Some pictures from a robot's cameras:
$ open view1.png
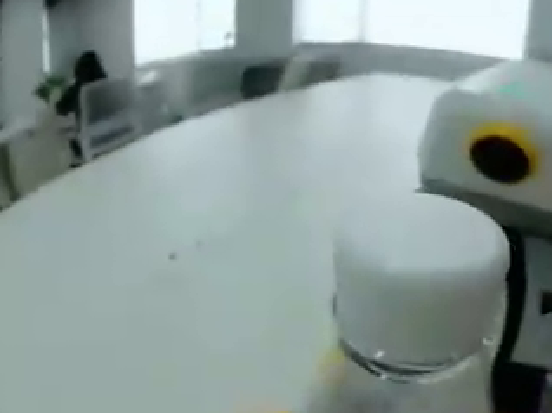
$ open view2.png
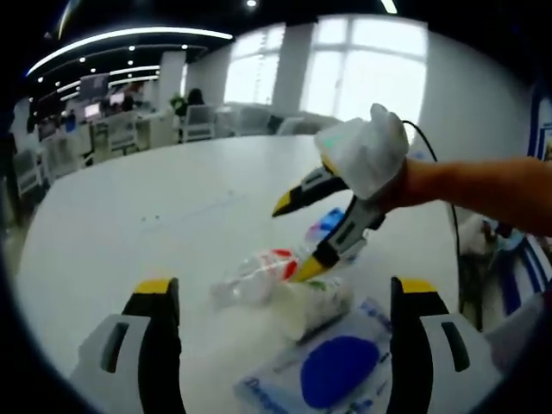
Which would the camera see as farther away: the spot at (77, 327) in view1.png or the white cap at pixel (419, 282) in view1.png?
The spot at (77, 327) in view1.png
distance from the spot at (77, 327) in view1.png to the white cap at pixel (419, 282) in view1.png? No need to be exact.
Approx. 14 in
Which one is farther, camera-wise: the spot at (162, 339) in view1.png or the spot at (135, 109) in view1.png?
The spot at (135, 109) in view1.png
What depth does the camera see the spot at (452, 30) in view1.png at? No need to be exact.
Approx. 84 in
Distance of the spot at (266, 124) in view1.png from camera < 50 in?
Yes
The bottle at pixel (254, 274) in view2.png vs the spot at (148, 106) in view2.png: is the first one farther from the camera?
No
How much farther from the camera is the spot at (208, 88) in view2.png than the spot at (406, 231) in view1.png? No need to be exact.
160 in
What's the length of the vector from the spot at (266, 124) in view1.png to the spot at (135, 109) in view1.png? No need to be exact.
Approx. 81 in
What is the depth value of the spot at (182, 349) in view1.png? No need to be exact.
Approx. 11 in
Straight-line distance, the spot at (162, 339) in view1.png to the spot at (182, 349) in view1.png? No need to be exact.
Approx. 1 in
